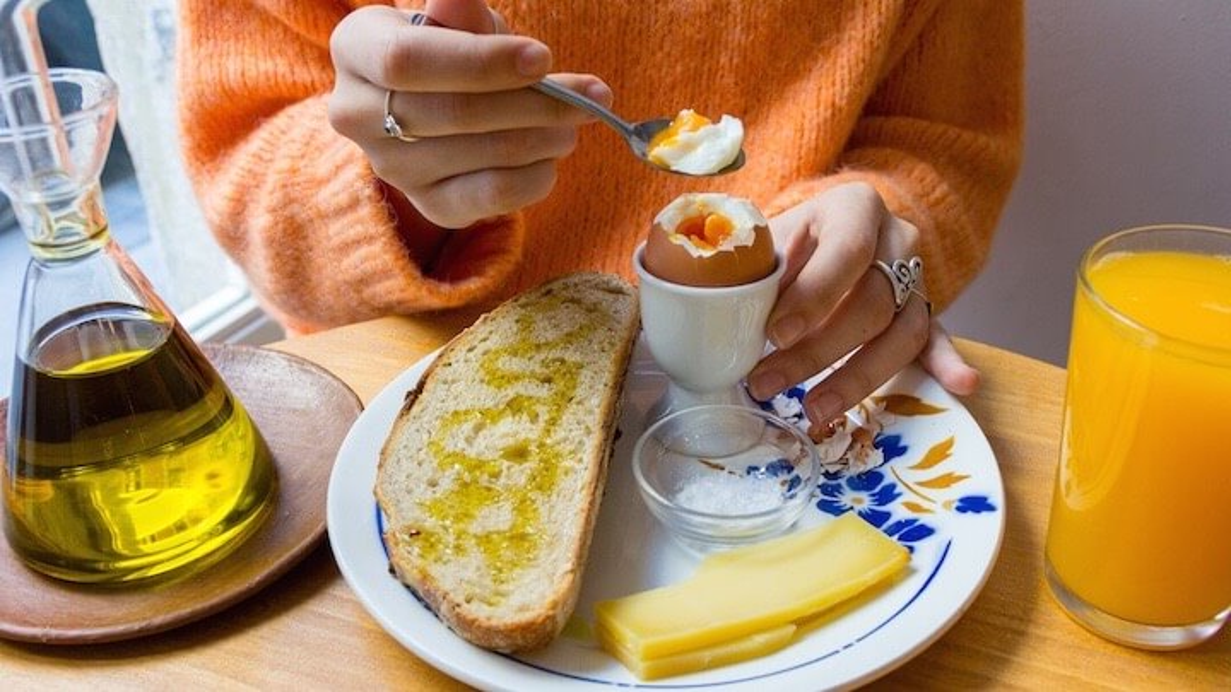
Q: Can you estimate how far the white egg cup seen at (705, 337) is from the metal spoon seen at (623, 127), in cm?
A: roughly 8.1 cm
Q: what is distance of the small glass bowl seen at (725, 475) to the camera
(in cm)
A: roughly 53.5 cm
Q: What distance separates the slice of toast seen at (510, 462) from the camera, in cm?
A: roughly 52.5 cm
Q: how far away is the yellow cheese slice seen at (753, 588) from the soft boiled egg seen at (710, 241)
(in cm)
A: roughly 12.2 cm
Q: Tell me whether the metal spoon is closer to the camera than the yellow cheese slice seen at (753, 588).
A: no
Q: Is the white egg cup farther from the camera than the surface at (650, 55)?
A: no
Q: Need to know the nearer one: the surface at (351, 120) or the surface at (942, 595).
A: the surface at (942, 595)
